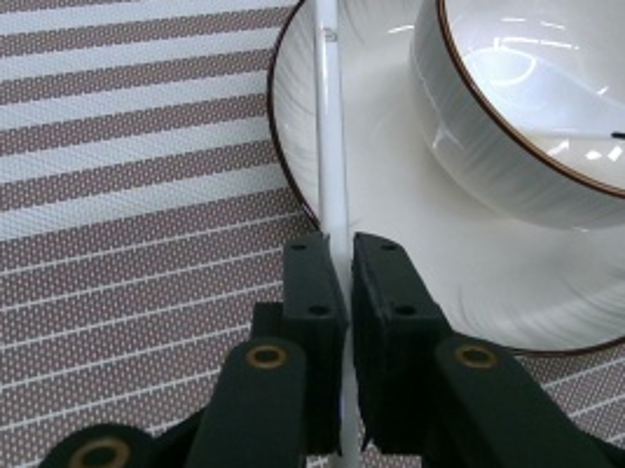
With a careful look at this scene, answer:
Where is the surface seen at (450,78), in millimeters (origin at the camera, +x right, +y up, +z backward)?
(40, 46, -150)

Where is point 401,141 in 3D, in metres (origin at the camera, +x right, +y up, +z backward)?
(0.037, 0.039, -0.216)

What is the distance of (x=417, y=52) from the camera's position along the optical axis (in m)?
0.171

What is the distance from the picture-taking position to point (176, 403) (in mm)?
169

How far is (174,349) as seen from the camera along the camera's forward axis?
175 mm

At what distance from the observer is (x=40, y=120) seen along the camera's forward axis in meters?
0.197

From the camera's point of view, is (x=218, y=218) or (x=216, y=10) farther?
(x=216, y=10)

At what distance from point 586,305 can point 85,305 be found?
0.606 feet

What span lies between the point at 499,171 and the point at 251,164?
98 mm

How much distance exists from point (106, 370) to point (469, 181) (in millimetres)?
137

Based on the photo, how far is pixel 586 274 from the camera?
204 millimetres

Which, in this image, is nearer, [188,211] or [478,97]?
[478,97]

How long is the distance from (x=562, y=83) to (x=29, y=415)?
0.739ft

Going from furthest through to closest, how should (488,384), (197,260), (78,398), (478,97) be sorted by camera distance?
(197,260)
(78,398)
(478,97)
(488,384)

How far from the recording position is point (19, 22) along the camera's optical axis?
0.693 ft

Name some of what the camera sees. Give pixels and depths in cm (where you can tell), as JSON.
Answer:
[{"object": "white spoon", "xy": [621, 122], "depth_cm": 17.5}, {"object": "white saucer", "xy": [389, 127], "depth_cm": 21.7}, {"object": "thin white stick", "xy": [326, 104]}]

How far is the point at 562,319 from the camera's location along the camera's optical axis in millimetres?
189

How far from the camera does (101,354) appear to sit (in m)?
0.170
